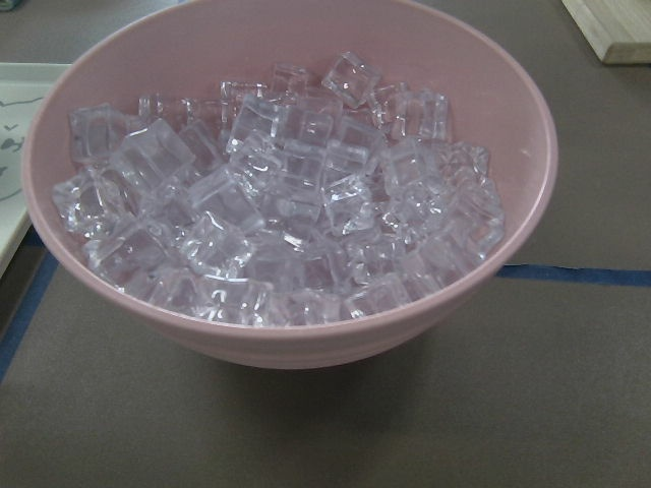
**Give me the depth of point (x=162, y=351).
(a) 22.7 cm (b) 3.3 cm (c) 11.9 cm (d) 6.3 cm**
(a)

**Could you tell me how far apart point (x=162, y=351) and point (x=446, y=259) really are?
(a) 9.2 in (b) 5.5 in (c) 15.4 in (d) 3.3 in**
(b)

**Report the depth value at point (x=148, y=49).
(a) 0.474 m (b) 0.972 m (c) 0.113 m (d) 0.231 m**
(d)

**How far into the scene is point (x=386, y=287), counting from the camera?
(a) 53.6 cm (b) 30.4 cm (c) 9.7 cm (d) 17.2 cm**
(d)

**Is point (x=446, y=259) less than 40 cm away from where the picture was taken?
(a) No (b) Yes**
(b)

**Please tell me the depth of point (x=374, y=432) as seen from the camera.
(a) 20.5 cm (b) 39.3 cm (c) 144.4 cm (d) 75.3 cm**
(a)

